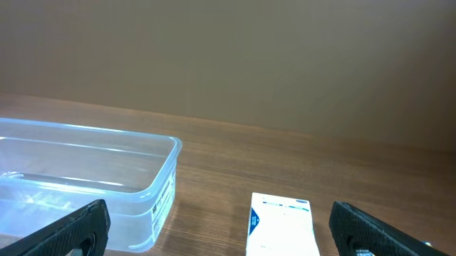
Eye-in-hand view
Q: Tell me the sideways distance I'd have to cover to line up with the box at 281,235.
A: right 6.2 cm
Q: Side of the container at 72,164 with respect to the end effector: left or right?
A: left
Q: camera to the container distance pls
A: 37.3 cm
Q: How far in front of the tool tip does the box at 281,235 sit along the tool axis, ignoring sideways offset?
A: 11.6 cm
